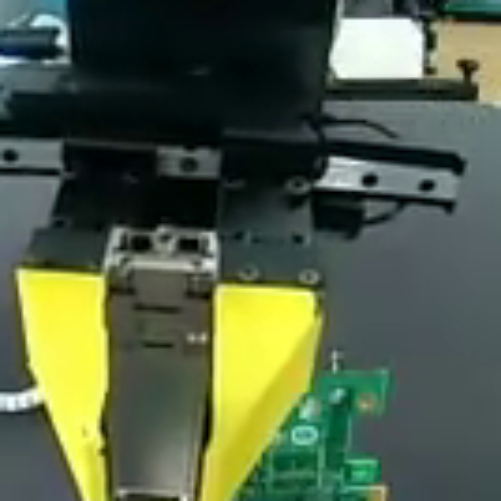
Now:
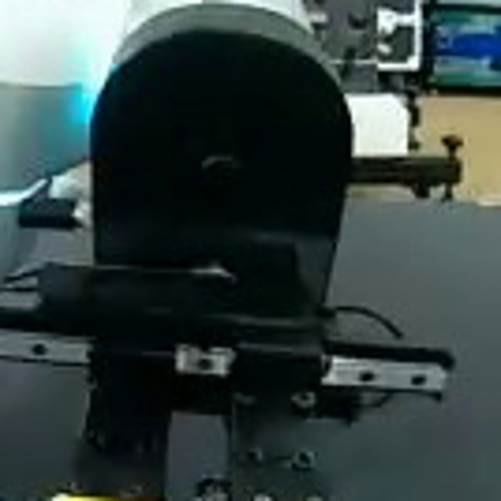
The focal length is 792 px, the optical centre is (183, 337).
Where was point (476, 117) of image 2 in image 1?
[493, 44]
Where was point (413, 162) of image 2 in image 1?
[428, 84]
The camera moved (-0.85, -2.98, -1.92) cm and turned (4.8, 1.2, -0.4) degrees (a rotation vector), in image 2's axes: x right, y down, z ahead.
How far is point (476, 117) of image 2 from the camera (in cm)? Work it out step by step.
Match in image 1: (493, 44)
Lens distortion: too large to triangulate
Estimated depth ≈ 321.6 cm
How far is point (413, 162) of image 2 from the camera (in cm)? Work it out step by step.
Match in image 1: (428, 84)
Lens distortion: too large to triangulate
Estimated depth ≈ 223.7 cm
